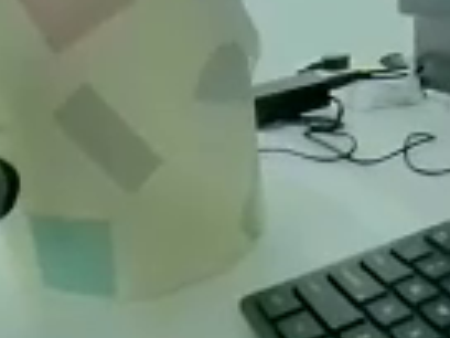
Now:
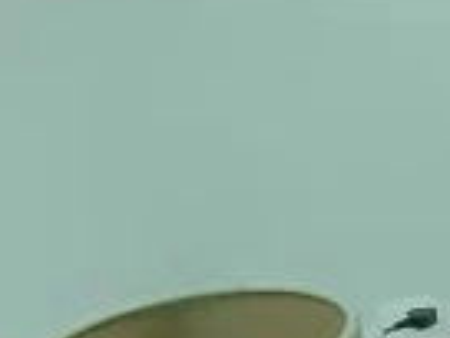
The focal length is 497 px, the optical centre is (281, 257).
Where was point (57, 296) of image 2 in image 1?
out of view
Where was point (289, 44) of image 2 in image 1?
out of view
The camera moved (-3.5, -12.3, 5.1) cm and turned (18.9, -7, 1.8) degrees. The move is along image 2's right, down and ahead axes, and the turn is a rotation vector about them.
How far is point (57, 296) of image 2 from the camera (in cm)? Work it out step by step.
In image 1: out of view, so can't triangulate
Depth by eye ≈ 60.3 cm
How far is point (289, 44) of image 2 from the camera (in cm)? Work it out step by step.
In image 1: out of view, so can't triangulate
Depth by eye ≈ 61.8 cm
